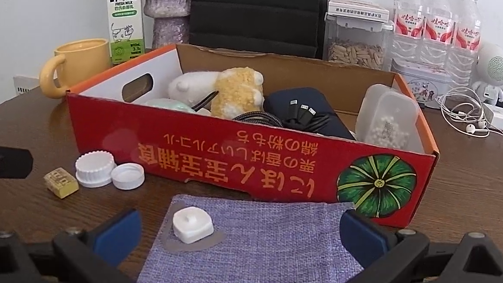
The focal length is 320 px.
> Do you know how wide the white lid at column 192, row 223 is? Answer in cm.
2.8
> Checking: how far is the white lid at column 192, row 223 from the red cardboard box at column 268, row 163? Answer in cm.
7.1
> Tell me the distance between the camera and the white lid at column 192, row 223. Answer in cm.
21.7
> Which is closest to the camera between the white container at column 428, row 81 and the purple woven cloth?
purple woven cloth
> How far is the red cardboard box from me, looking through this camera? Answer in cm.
23.7
